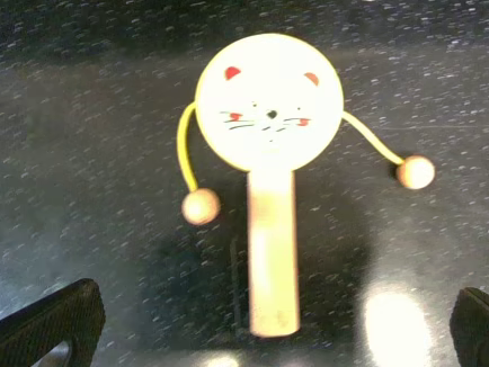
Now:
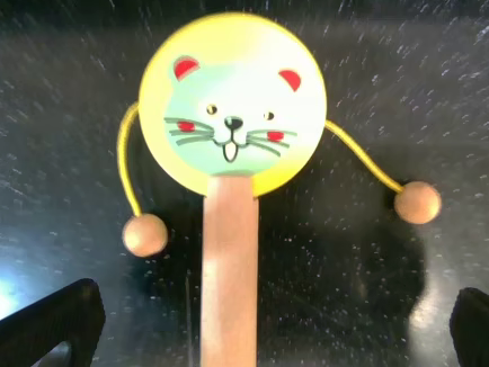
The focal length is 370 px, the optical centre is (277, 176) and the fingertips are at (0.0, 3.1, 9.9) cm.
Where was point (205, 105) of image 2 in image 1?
[248, 101]
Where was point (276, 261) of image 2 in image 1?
[305, 228]
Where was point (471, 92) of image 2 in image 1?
[448, 89]
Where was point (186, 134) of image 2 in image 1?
[236, 123]
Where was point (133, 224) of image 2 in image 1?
[190, 199]
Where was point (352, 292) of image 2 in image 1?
[367, 250]
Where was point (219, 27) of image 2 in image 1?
[257, 43]
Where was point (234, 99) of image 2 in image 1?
[271, 96]
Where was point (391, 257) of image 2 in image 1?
[397, 220]
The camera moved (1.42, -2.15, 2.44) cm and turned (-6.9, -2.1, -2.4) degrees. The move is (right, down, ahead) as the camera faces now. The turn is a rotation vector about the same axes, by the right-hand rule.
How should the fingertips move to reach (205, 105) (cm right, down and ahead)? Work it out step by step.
Match in image 1: (248, 101)
Lens distortion: small
Without the rotation = (248, 101) rotated by (6.9, 2.1, 2.4) degrees = (265, 53)
Shift in x = 265 − 205 = 60 px
Pixels from centre = 265 − 277 = -12 px
Depth = (focal length × move right − pixels from centre × move ahead) / shift = (370 × 1.42 − (-12) × 2.44) / 60 = (525.4 − (-29.28)) / 60 = 554.68 / 60 = 9.2 cm
Right of the camera = (x − centre x) × depth / focal length = (205 − 277) × 9.2 / 370 = -1.8 cm
Down from the camera = (y − centre y) × depth / focal length = (105 − 176) × 9.2 / 370 = -1.8 cm
From the fingertips = (right, down, depth) − fingertips = (-1.8, -1.8, 9.2) − (0.0, 3.1, 9.9) = (-1.8, -4.9, -0.7) cm
Is that point where the fingertips would close? no
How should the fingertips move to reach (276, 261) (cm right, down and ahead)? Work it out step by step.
Match in image 1: (305, 228)
Lens distortion: small
Without the rotation = (305, 228) rotated by (6.9, 2.1, 2.4) degrees = (317, 185)
Shift in y = 185 − 261 = -76 px
Pixels from centre = 185 − 176 = 9 px
Depth = (focal length × move down − pixels from centre × move ahead) / shift = (370 × (-2.15) − 9 × 2.44) / (-76) = (-795.5 − 21.96) / (-76) = -817.46 / (-76) = 10.8 cm
Right of the camera = (x − centre x) × depth / focal length = (276 − 277) × 10.8 / 370 = 0.0 cm
Down from the camera = (y − centre y) × depth / focal length = (261 − 176) × 10.8 / 370 = 2.5 cm
From the fingertips = (right, down, depth) − fingertips = (0.0, 2.5, 10.8) − (0.0, 3.1, 9.9) = (0.0, -0.6, 0.9) cm
Is that point where the fingertips would close? maybe
